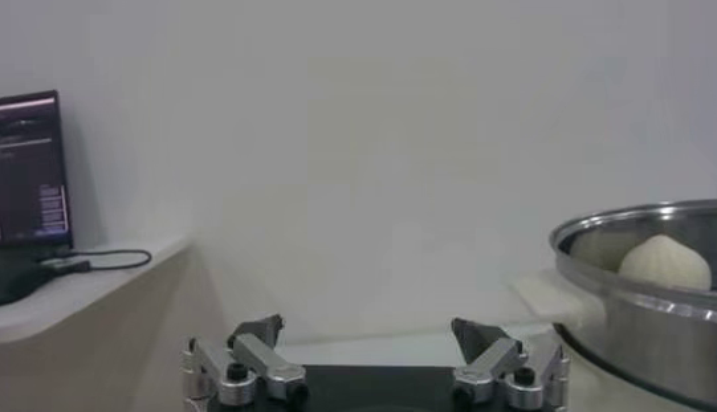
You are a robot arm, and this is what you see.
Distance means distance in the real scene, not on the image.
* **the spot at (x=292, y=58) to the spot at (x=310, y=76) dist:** 3.9 centimeters
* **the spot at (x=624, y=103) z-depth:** 64.5 centimeters
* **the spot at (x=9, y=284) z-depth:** 45.7 centimeters
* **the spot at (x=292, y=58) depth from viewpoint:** 67.7 centimeters
